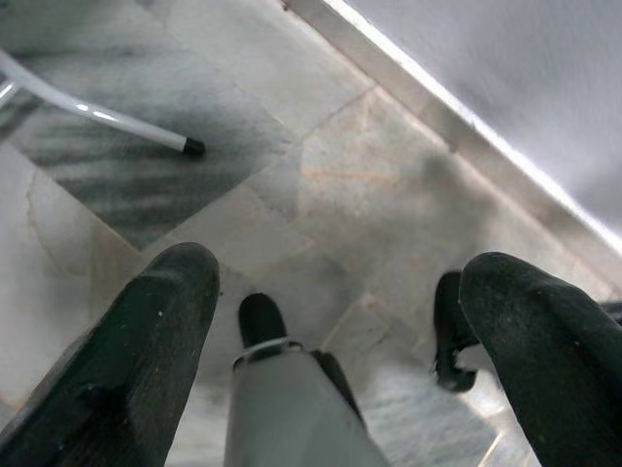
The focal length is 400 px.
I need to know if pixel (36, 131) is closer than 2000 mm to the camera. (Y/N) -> Y
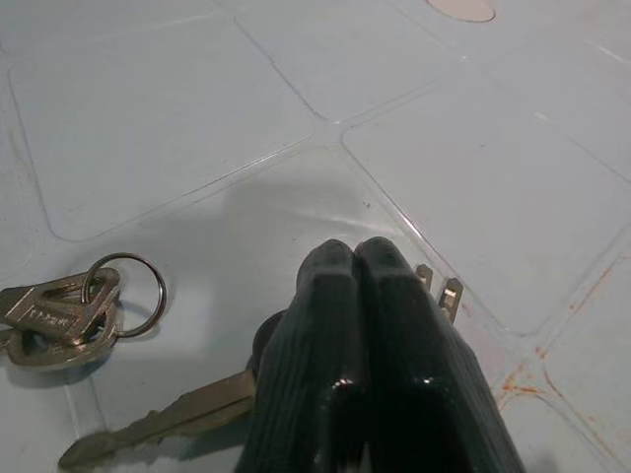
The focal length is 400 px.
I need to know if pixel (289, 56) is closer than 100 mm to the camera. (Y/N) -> N
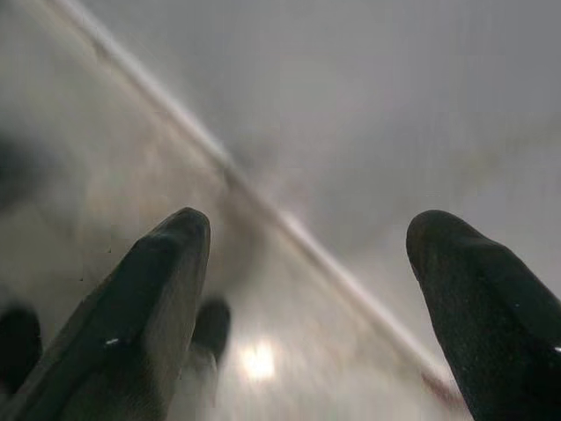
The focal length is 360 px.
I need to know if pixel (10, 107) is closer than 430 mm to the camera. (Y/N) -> N
